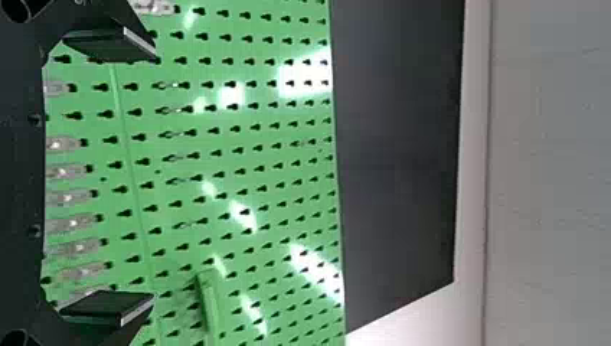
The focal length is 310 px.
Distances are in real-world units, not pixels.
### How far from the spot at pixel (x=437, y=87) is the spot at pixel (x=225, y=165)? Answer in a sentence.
Going straight from the spot at pixel (x=225, y=165) to the spot at pixel (x=437, y=87) covers 79.9 centimetres.

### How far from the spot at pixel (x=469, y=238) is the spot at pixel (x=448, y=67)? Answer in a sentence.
Going straight from the spot at pixel (x=448, y=67) to the spot at pixel (x=469, y=238) covers 74.2 centimetres.

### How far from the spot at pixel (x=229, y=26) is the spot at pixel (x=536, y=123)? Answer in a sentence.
Going straight from the spot at pixel (x=536, y=123) to the spot at pixel (x=229, y=26) covers 116.2 centimetres.

